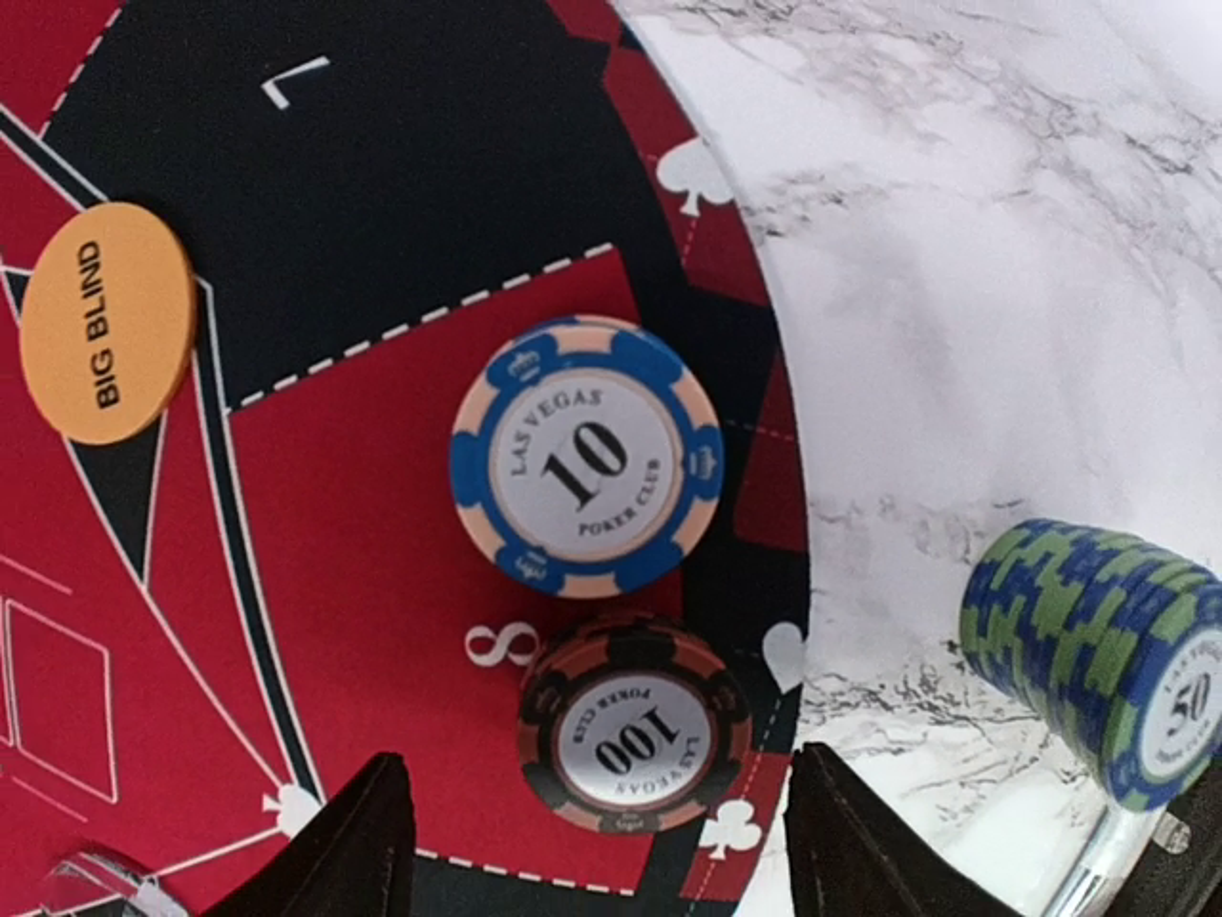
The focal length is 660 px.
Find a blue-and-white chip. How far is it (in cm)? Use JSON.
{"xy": [587, 453], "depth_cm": 9.4}
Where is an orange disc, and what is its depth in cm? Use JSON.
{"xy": [107, 314], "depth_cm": 10.5}
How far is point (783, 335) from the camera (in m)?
0.117
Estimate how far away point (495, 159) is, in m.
0.109
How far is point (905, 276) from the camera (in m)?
0.117
